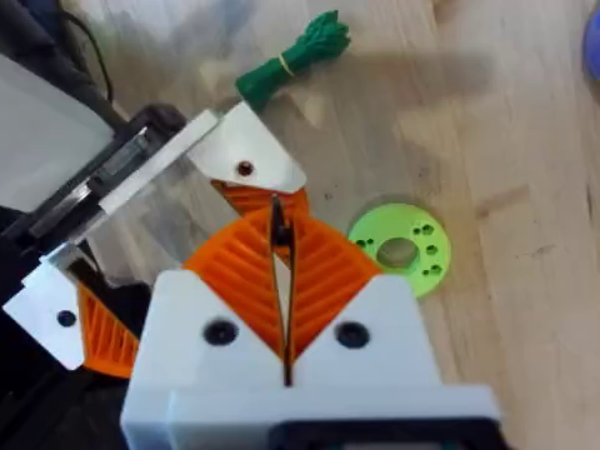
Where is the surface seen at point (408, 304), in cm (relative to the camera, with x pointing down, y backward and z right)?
(2.5, -14.9, 3.4)

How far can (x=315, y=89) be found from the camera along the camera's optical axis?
384 mm

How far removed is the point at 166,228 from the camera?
433mm

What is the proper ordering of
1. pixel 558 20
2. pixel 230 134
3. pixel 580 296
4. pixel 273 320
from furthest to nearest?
pixel 580 296, pixel 558 20, pixel 230 134, pixel 273 320

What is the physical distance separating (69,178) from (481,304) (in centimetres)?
37.0

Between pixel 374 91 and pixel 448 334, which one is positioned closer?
pixel 374 91

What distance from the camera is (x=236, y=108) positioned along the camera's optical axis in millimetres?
222

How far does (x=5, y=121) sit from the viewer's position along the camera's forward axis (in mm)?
166

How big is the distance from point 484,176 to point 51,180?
0.333m

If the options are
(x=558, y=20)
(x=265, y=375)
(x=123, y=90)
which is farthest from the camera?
(x=123, y=90)

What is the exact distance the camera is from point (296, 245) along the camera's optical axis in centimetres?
18.2

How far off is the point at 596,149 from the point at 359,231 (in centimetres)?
20.2

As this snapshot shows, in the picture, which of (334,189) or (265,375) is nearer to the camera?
(265,375)

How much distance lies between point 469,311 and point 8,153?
39.5 centimetres

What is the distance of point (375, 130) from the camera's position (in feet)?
1.285

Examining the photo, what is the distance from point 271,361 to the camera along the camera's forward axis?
0.422 feet

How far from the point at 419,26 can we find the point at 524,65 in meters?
0.088

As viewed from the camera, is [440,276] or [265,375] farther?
[440,276]

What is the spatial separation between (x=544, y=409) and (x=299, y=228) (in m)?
0.409

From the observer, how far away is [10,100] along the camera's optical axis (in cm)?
16.1

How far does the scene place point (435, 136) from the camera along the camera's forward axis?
39.0cm

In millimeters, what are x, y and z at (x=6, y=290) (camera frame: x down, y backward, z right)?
(183, -1226, -813)

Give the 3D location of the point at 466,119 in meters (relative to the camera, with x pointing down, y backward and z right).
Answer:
(-0.087, -0.384, 0.137)
